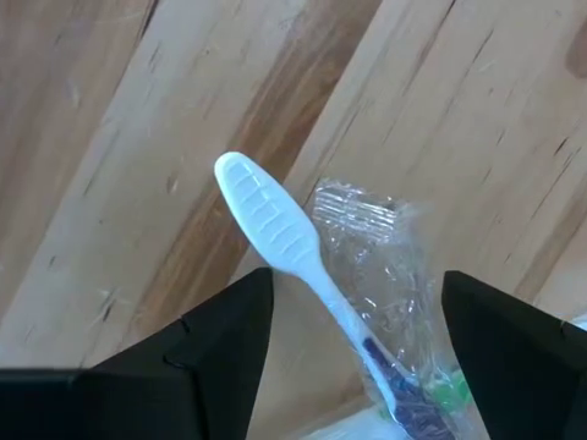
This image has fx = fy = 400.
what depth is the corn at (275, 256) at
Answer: I'd need a view that shows the corn, and this one doesn't.
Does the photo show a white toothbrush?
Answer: Yes.
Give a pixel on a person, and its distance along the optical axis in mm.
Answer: This photo doesn't show any person.
